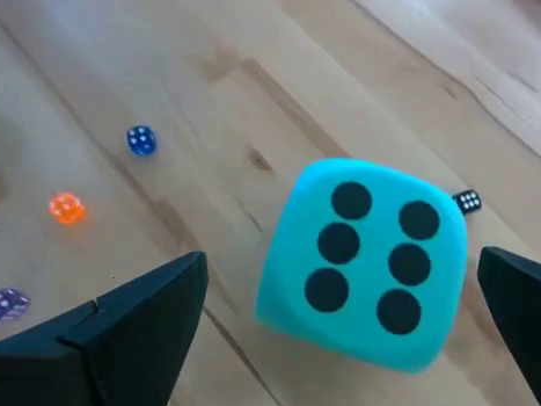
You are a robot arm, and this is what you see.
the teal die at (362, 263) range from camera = 14.9 centimetres
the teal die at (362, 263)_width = 7.8 centimetres
